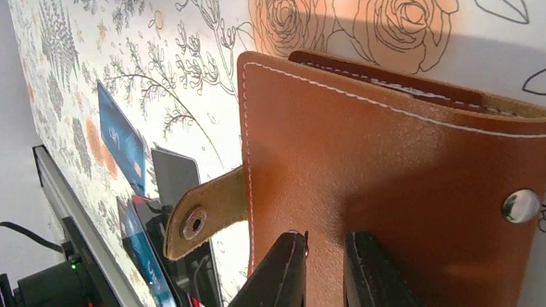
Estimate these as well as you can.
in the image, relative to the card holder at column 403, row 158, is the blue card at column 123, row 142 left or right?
left
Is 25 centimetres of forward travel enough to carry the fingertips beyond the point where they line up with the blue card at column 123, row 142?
yes
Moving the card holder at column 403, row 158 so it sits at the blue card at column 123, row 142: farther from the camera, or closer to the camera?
farther
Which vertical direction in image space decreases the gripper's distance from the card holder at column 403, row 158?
up
